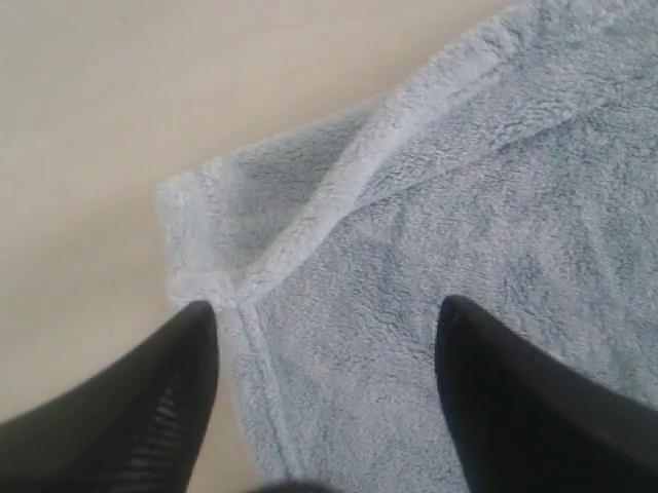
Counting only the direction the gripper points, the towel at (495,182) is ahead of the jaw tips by 11.1 cm.
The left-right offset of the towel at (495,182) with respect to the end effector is 7.1 cm right.
